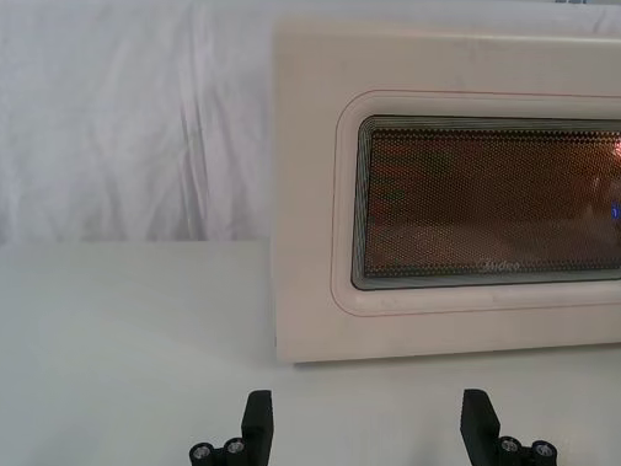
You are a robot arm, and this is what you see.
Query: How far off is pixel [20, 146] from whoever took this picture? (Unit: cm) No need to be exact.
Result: 66 centimeters.
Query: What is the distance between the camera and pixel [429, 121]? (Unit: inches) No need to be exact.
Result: 12 inches.
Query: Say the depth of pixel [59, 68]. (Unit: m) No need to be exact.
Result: 0.62 meters.
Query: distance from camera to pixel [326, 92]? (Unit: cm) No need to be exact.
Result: 29 centimeters.
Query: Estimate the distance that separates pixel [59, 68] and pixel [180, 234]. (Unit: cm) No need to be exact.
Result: 26 centimeters.
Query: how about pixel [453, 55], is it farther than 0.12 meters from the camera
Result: Yes.
